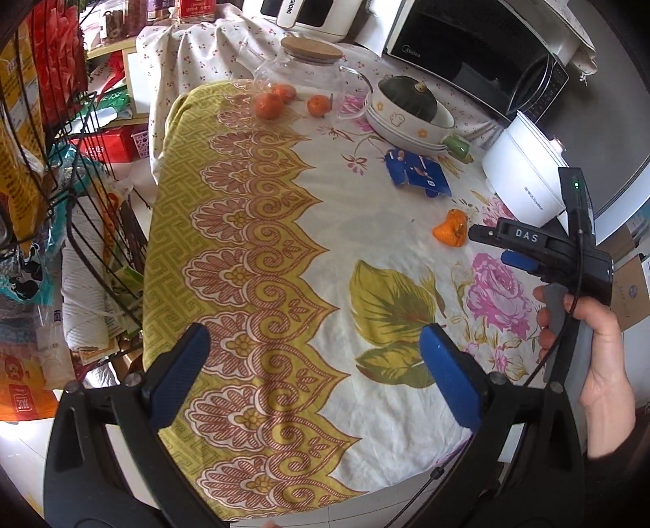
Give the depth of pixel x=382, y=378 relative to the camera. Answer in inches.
~7.8 in
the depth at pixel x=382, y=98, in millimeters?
~323 mm
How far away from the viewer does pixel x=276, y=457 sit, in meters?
~0.145 m
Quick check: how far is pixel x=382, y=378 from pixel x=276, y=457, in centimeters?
~11.5 cm
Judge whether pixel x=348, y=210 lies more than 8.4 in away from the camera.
yes
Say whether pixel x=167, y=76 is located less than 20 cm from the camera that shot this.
no
